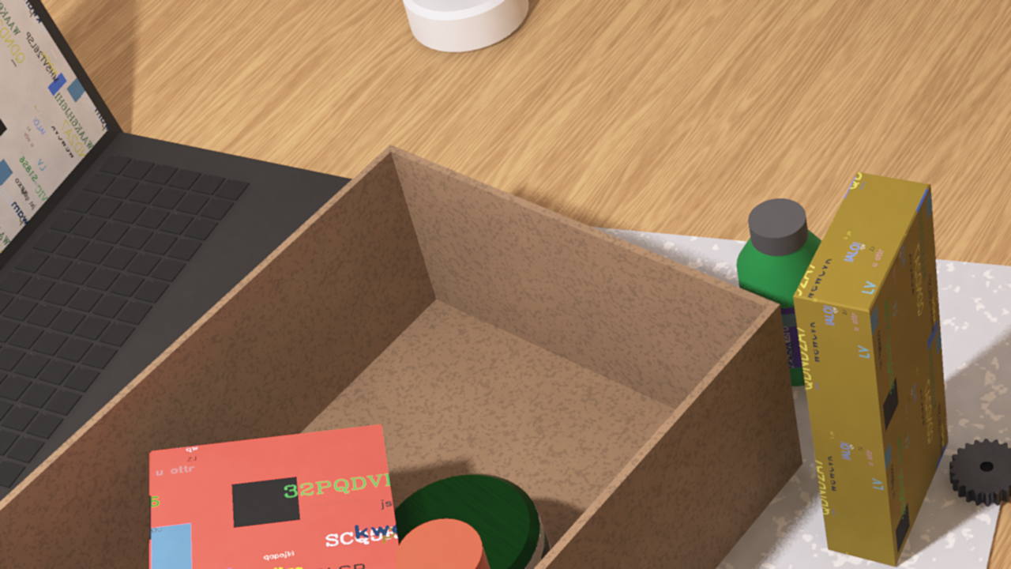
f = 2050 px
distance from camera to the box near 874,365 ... 36 in
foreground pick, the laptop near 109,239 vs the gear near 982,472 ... the gear
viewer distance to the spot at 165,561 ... 38 in
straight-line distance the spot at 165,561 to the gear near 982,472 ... 16 in
